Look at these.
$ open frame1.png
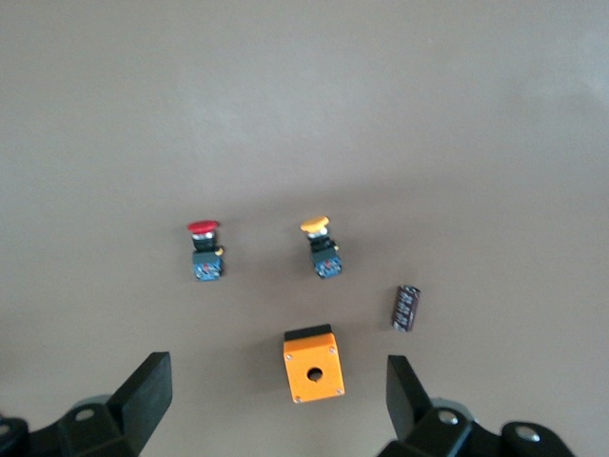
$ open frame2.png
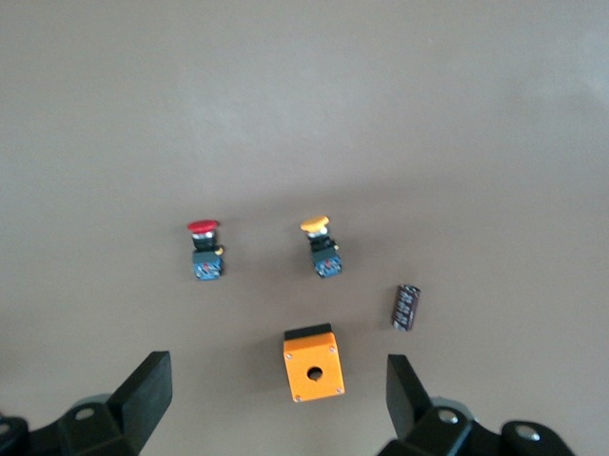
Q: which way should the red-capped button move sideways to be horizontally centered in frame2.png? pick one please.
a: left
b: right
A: b
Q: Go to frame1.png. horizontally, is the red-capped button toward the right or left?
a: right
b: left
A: b
